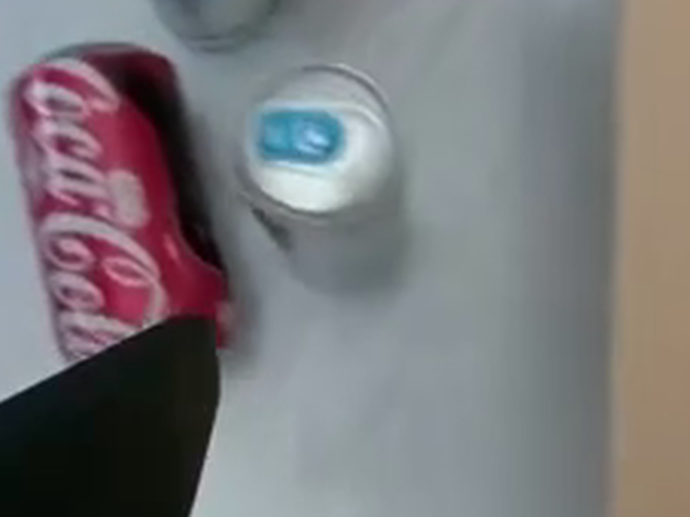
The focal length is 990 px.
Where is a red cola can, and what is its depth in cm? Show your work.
Location: (110, 205)
Edges: (28, 222), (176, 190)
Span in pixels = √((176 - 28)² + (222 - 190)²) = 151 px
Physical span ≈ 5.4 cm
Depth = focal length × physical span / span in pixels = 990 × 5.4 / 151 = 35.4 cm
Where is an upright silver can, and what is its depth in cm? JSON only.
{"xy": [320, 174], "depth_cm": 28.2}
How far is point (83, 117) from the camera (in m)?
0.350
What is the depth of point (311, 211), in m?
0.280
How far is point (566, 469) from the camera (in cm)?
39.9
